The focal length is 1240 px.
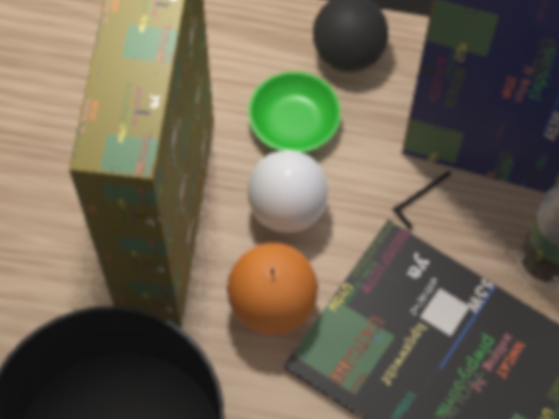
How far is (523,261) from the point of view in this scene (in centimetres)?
100.1

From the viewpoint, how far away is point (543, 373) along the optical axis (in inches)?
38.26

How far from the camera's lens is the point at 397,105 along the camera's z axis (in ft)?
3.57

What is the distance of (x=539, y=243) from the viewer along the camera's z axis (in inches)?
37.56

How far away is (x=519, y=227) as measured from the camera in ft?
3.40

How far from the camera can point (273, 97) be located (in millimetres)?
1082

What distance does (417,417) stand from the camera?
95.6cm

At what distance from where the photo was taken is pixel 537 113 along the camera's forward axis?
94.6cm

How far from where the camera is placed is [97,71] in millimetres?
790
